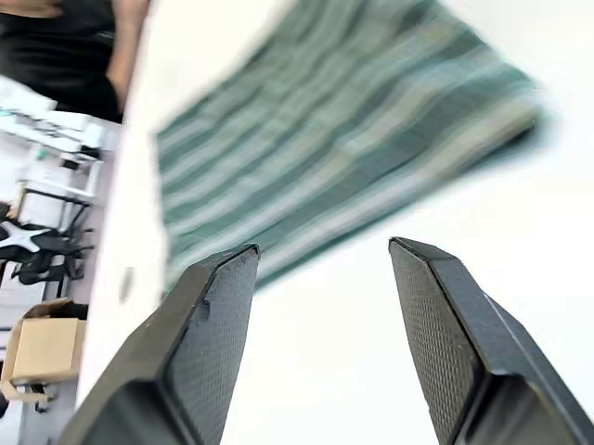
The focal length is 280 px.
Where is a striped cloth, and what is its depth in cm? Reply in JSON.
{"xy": [368, 101], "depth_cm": 20.9}
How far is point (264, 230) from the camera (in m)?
0.252
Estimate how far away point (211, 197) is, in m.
0.316
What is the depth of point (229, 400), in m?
0.075
